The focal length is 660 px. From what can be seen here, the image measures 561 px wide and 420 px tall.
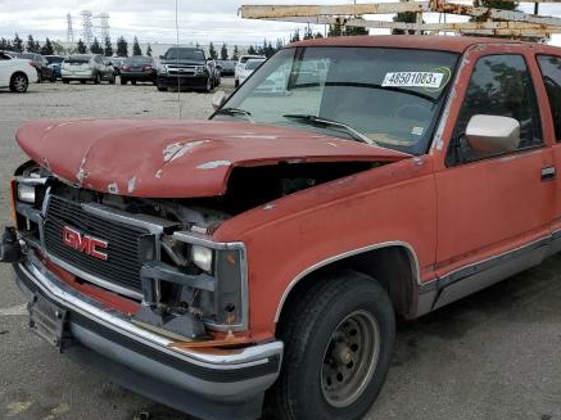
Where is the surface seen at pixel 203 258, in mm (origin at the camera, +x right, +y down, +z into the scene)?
(-293, 186, 2541)

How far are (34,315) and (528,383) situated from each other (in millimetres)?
2609

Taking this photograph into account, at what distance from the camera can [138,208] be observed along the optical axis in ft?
9.54

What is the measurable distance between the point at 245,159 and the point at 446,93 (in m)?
1.52

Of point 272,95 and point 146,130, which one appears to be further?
point 272,95

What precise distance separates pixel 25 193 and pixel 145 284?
49.8 inches

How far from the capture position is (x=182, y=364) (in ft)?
8.35

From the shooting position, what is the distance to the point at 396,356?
3902mm

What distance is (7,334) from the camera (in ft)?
13.7

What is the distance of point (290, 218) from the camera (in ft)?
8.53

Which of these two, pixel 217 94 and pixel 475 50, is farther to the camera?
pixel 217 94

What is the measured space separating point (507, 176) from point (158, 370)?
2.24m

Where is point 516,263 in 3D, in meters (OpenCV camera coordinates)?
(1.45, 0.33, 3.98)

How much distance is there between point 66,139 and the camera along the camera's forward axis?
308 centimetres

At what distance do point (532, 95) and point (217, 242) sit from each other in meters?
2.62

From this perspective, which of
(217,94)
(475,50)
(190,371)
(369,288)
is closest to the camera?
(190,371)

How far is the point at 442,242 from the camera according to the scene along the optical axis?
337cm

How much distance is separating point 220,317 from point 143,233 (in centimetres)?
50

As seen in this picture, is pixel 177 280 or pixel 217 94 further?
pixel 217 94

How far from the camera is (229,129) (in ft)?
10.7

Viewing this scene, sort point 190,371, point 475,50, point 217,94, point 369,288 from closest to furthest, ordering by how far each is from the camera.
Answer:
1. point 190,371
2. point 369,288
3. point 475,50
4. point 217,94

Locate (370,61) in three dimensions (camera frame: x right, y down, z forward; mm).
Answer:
(535, -887, 3884)

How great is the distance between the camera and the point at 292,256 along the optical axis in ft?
8.60
